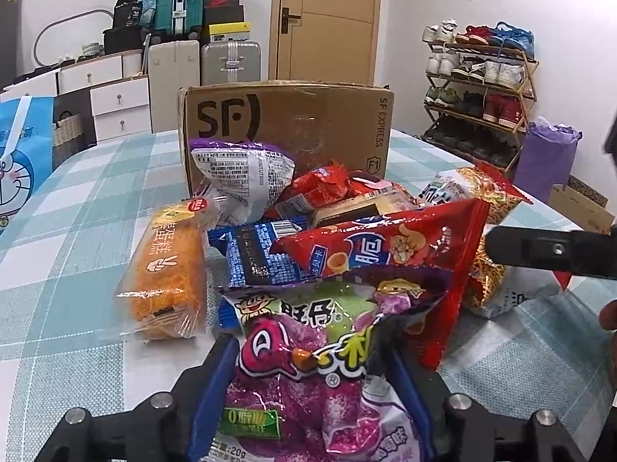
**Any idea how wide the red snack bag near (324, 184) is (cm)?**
3.4

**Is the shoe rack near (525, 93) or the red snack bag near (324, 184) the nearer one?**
red snack bag

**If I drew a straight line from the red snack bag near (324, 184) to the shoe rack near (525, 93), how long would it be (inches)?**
81.7

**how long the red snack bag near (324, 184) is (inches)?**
3.2

